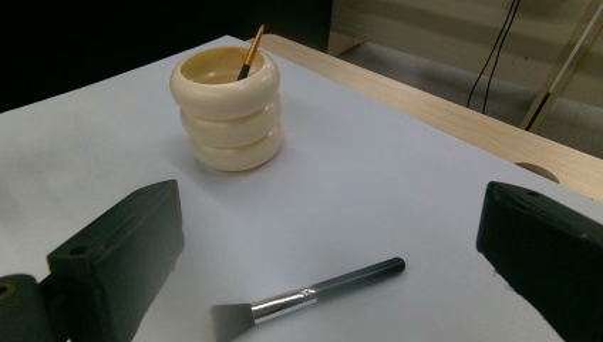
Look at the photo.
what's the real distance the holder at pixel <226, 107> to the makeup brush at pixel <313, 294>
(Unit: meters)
0.165 m.
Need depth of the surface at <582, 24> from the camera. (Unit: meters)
1.024 m.
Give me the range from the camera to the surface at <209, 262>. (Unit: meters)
0.249 m.
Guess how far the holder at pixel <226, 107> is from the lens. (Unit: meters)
0.263 m.
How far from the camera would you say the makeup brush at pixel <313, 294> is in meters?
0.219 m.
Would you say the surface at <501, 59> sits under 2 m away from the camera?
Yes.
